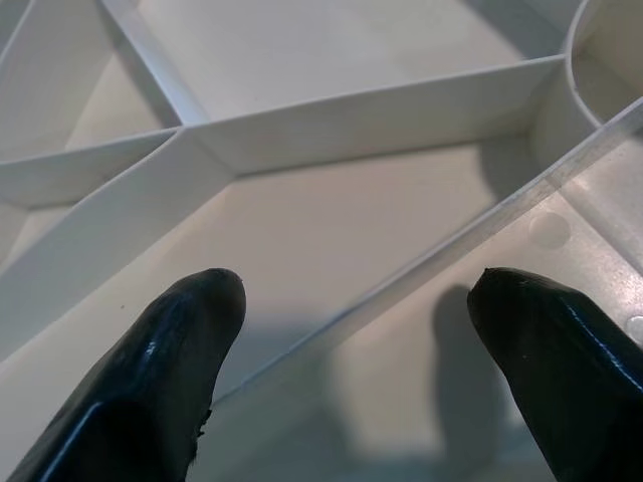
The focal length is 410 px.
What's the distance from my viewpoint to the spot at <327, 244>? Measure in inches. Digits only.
5.2
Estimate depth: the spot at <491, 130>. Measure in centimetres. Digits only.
12.4
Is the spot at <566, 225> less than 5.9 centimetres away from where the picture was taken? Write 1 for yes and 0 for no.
0
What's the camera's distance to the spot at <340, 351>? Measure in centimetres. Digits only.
11.6
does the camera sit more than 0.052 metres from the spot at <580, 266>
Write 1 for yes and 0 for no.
1
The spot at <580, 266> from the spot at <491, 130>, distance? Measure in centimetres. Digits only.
4.7
